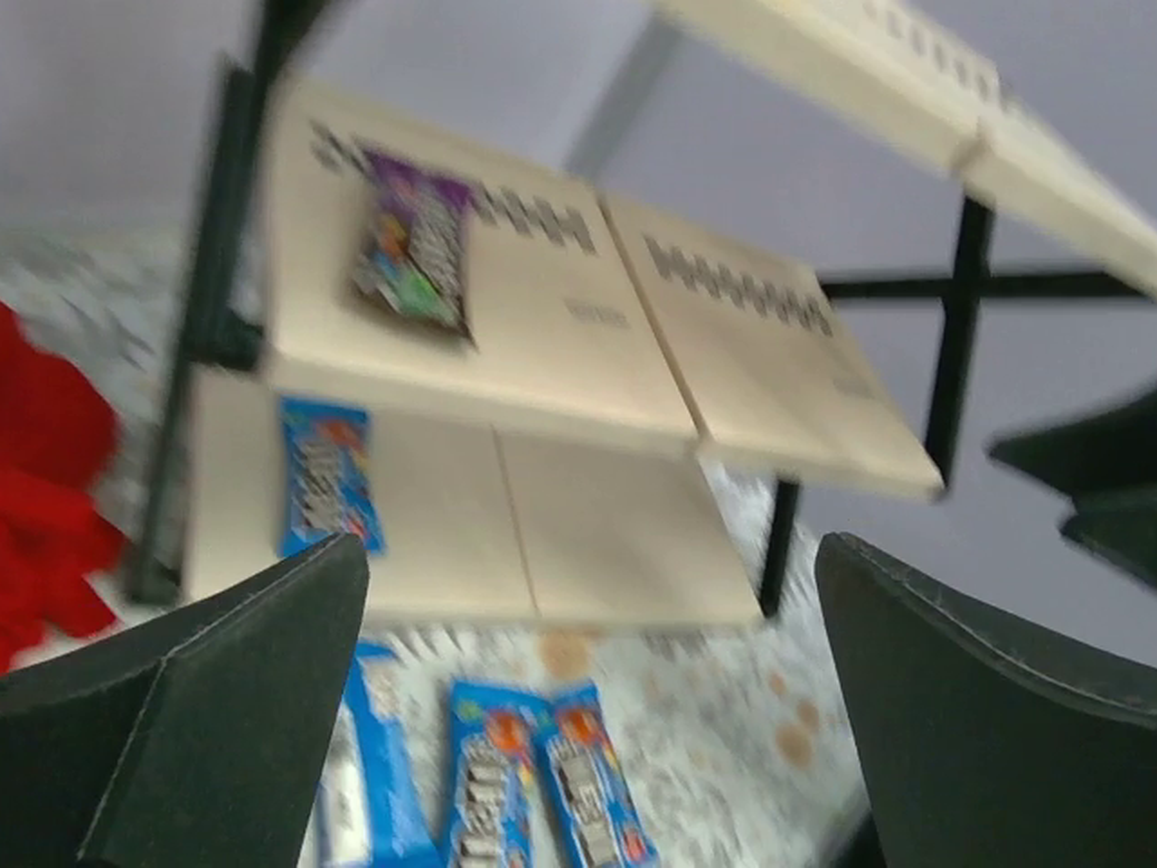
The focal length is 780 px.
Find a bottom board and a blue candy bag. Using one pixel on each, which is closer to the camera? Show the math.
Bottom board: pixel (541, 528), depth: about 61.9 cm
Blue candy bag: pixel (577, 758), depth: about 50.9 cm
Depths: 50.9 < 61.9
Closer: blue candy bag
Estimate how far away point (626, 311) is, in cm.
48.7
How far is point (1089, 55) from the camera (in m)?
0.658
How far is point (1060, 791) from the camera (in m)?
0.071
